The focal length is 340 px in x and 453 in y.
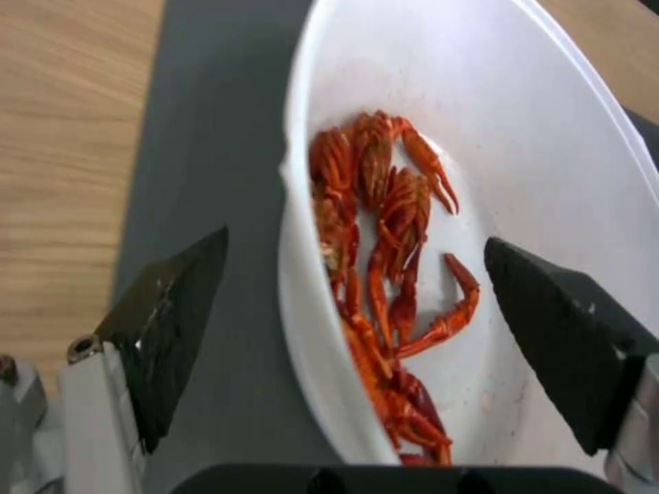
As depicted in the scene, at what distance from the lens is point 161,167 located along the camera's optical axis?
0.186m

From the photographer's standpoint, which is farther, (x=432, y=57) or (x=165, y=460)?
(x=432, y=57)

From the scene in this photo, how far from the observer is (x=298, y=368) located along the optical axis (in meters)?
0.179

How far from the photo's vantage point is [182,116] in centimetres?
19.9

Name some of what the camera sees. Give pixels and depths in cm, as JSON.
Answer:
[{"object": "bowl", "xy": [549, 138], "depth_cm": 21.0}, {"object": "shells", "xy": [384, 206], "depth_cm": 19.4}]

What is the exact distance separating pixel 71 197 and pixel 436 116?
0.219 m

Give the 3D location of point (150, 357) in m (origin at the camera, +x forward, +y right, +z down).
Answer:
(0.079, -0.043, 0.020)

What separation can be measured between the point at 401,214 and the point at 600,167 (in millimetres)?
127

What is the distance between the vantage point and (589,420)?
8.2cm

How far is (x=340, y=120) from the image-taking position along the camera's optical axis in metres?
0.204

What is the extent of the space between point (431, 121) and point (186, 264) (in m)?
0.187

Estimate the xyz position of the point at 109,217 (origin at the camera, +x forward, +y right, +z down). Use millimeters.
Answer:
(170, -114, -12)

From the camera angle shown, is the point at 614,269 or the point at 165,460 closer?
the point at 165,460

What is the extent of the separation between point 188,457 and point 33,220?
0.113 m

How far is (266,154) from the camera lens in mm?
215

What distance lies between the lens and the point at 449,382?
0.209 metres

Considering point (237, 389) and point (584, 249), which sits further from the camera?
point (584, 249)

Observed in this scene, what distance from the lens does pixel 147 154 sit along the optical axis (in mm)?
185
